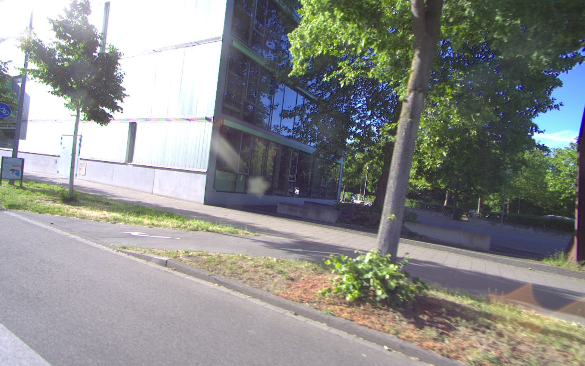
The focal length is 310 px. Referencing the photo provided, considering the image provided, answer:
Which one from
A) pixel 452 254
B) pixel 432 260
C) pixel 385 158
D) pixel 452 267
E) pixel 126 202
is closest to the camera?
pixel 452 267

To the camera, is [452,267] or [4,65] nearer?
[452,267]

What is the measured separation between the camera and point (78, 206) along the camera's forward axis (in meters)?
10.3

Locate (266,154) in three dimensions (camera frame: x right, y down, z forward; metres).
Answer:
(-1.48, -1.58, 18.21)

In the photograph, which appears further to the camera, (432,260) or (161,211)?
(161,211)

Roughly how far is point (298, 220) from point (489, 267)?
6927 mm

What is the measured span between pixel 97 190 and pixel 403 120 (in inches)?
613

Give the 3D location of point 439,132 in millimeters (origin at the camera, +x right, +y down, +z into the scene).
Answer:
(4552, -1490, 9763)

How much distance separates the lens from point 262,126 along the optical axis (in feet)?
60.1

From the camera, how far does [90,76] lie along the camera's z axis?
9.83m

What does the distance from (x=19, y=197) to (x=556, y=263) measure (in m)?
17.1

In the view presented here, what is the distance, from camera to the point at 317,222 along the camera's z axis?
1304 cm

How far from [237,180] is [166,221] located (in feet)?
24.2

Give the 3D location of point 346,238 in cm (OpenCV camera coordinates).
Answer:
(168, 164, 966)

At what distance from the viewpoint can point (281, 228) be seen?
1019 cm

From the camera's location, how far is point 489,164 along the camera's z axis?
555 inches

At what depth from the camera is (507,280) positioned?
675cm

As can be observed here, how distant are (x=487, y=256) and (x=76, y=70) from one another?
1349cm

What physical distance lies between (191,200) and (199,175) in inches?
49.1

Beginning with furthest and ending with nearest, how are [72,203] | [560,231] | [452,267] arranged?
[560,231]
[72,203]
[452,267]

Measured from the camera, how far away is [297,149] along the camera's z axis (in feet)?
67.7

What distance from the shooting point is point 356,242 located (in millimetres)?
9097
